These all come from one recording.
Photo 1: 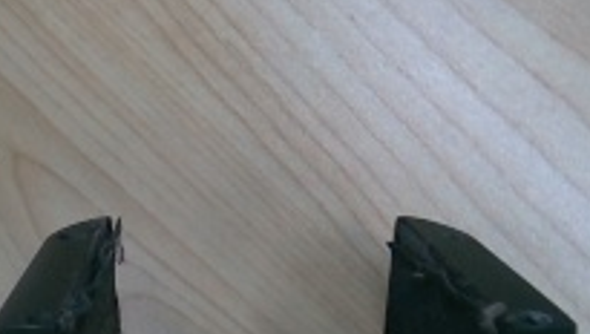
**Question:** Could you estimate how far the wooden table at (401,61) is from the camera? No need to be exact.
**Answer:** 14 cm

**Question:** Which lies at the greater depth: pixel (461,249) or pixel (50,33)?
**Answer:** pixel (50,33)

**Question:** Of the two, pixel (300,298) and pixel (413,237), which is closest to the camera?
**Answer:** pixel (413,237)

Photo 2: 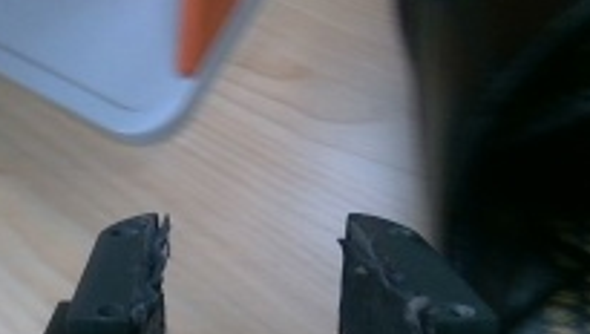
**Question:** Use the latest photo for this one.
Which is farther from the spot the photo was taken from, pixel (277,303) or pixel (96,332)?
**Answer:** pixel (277,303)

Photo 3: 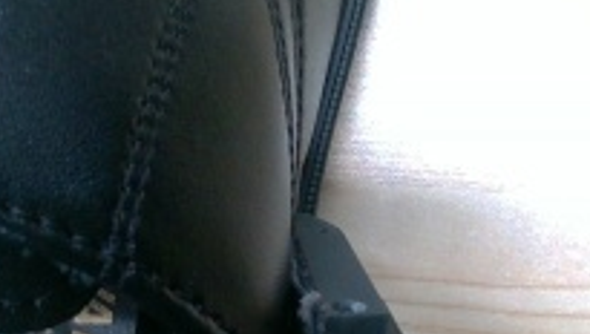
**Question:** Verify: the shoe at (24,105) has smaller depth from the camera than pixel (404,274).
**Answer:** yes

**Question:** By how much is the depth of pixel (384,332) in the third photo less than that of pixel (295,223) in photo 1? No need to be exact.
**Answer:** 5 cm

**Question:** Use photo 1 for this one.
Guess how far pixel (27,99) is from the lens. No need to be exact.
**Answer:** 15 cm

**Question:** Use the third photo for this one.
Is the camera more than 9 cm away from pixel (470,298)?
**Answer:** yes

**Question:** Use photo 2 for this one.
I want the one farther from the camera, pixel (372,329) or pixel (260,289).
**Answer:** pixel (260,289)

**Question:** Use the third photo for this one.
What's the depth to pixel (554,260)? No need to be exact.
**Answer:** 14 cm

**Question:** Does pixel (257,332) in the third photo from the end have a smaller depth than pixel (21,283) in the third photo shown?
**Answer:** no

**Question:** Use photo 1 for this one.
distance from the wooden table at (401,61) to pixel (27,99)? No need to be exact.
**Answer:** 9 cm

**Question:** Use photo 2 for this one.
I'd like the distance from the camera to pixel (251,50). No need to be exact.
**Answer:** 24 cm

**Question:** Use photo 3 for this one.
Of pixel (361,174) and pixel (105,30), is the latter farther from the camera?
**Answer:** no

